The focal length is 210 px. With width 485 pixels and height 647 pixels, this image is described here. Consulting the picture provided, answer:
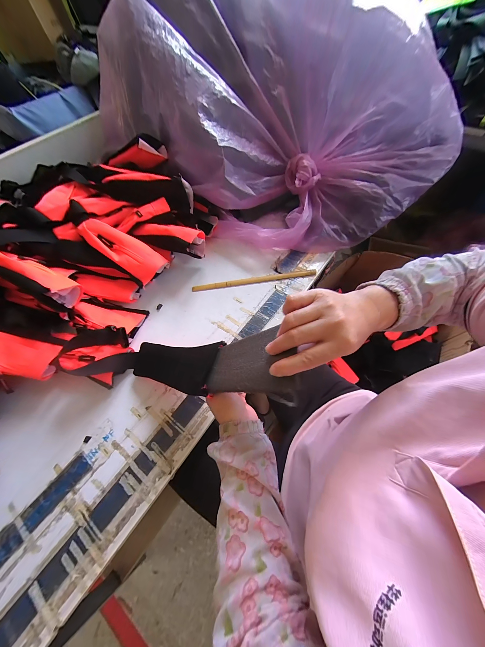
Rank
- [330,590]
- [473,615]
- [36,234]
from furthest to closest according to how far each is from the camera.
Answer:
[36,234] > [330,590] > [473,615]

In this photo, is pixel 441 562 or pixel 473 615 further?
pixel 441 562

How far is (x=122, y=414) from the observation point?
17.31 inches

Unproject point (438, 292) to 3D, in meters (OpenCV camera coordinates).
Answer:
(0.239, -0.037, 0.259)

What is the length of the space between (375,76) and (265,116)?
0.270 m

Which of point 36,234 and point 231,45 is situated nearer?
point 36,234

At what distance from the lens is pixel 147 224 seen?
564 mm

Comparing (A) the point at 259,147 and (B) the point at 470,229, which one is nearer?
(A) the point at 259,147

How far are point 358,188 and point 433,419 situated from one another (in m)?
0.570

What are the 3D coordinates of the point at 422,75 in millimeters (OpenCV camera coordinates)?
(422, -581, 497)

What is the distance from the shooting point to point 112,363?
45.6 cm

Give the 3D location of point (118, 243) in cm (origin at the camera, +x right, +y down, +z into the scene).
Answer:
(-30.3, -19.7, 52.0)

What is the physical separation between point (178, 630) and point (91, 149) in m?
1.695

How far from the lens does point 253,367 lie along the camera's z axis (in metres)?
0.279

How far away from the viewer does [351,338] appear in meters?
0.210

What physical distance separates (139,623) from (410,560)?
1.215 m

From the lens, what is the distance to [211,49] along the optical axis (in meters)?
0.599

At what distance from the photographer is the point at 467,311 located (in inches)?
10.51

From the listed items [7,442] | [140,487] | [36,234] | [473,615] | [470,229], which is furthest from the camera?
[470,229]

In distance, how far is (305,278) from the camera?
1.883 feet

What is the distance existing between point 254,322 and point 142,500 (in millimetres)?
404

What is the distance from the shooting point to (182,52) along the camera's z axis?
1.799 ft

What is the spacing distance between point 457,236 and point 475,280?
120.9 centimetres
